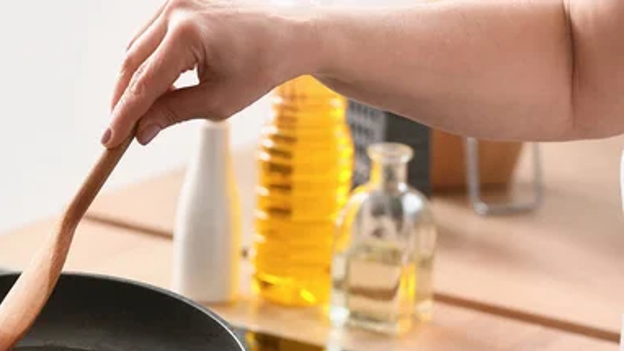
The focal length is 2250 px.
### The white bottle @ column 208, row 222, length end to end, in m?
0.138

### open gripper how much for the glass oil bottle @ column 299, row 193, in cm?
7.0

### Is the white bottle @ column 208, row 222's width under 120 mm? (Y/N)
Y

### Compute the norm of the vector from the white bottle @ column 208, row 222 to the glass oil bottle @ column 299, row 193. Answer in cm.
7.9

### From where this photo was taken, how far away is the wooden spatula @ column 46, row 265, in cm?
142.7

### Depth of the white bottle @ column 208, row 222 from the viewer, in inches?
67.2

